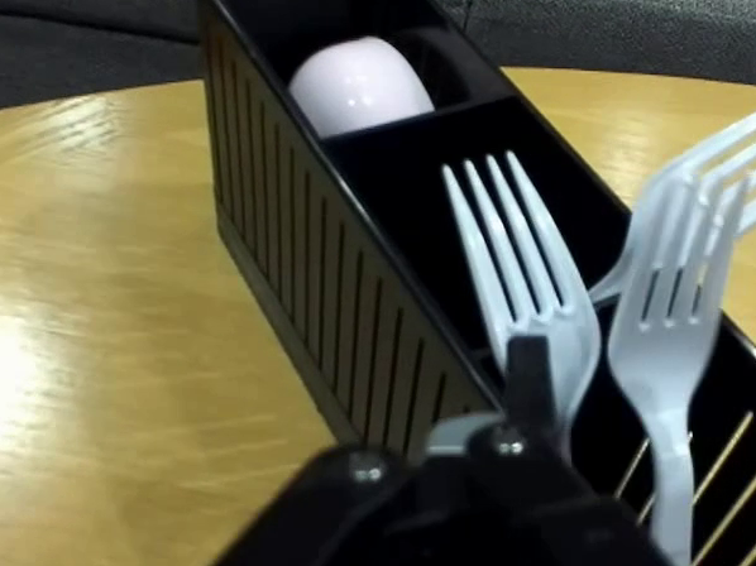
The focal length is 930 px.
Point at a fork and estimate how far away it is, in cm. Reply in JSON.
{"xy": [666, 315], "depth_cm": 21.6}
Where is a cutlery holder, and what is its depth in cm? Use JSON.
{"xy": [329, 205], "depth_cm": 22.7}
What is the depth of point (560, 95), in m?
0.472
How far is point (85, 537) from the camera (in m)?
0.263
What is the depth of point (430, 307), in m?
0.192
